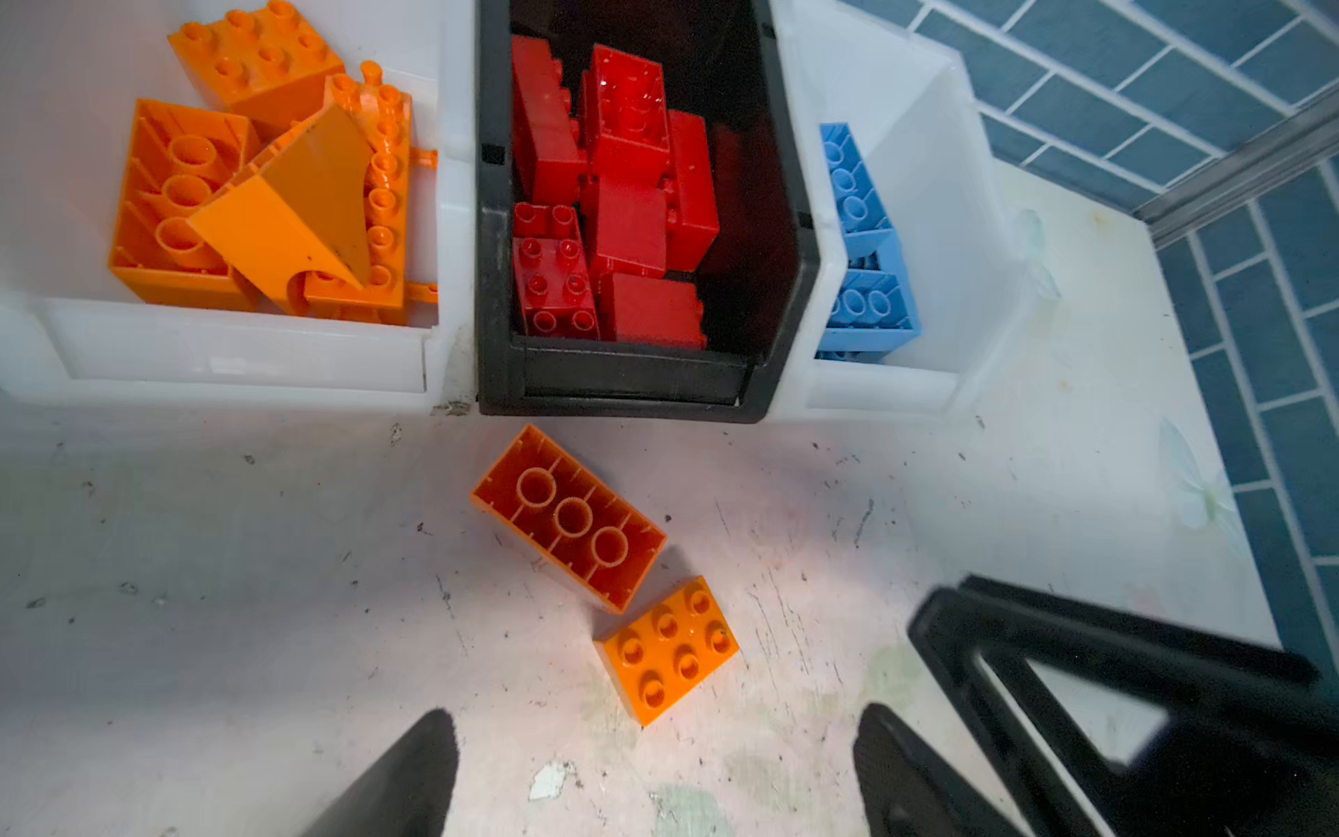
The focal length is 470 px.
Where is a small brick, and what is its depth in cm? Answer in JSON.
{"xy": [667, 649], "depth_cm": 17.9}
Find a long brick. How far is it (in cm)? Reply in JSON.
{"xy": [568, 518], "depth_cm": 17.0}
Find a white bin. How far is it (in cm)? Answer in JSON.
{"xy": [238, 354], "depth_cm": 14.0}
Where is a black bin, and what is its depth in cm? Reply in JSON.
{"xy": [630, 376], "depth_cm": 18.3}
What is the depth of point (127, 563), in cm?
14.9
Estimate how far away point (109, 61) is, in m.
0.186
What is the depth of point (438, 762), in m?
0.084
